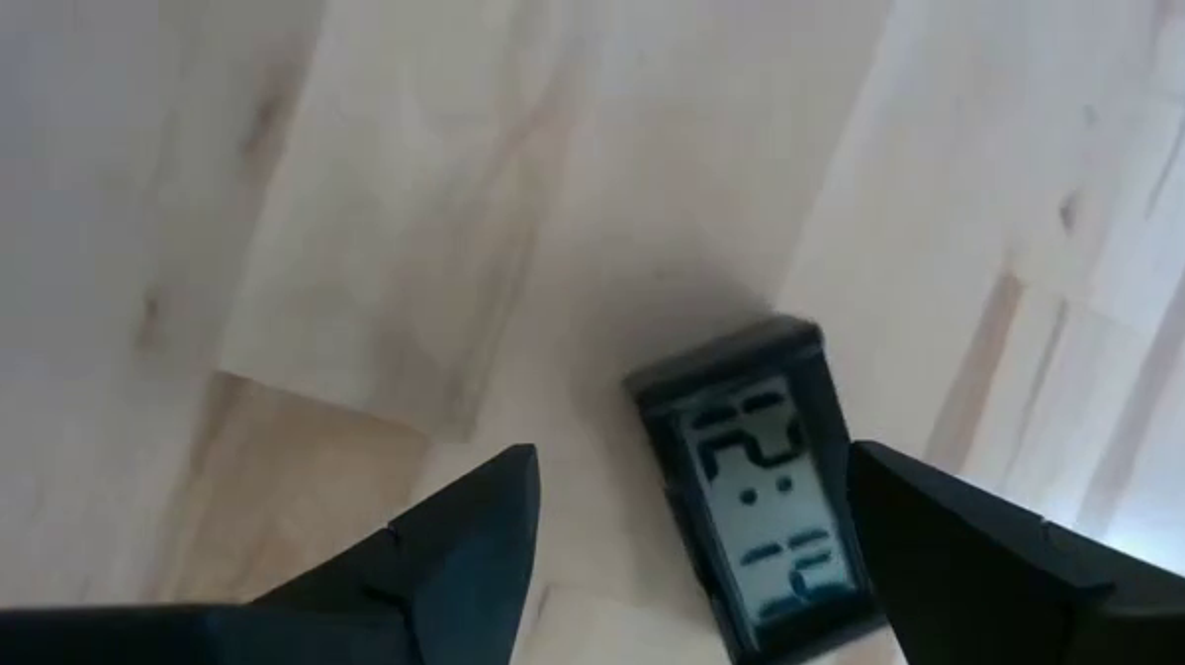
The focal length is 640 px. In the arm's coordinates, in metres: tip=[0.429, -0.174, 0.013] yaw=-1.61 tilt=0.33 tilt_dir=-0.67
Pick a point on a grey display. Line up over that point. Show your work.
Grey display: at (762, 501)
Spot straight below the gripper: (704, 461)
Gap right in the picture: about 0.011 m
Gap up in the picture: about -0.009 m
Picture right, in the arm's axes = (cos(yaw), sin(yaw)) = (cos(-1.61), sin(-1.61)) = (-0.039, -0.999)
Picture up, in the arm's axes = (-sin(yaw), cos(yaw)) = (0.999, -0.039)
Move = gap right * picture right + gap up * picture up = 0.011 * (-0.039, -0.999) + (-0.009) * (0.999, -0.039) = (-0.009, -0.011) m
Target = tip + move = (0.429, -0.174) + (-0.009, -0.011) = (0.420, -0.185) m
Length of the move = sqrt((-0.009)^2 + (-0.011)^2) = 0.014 m
Lined up already (within 0.02 m)? 0.014 < 0.02, so yes
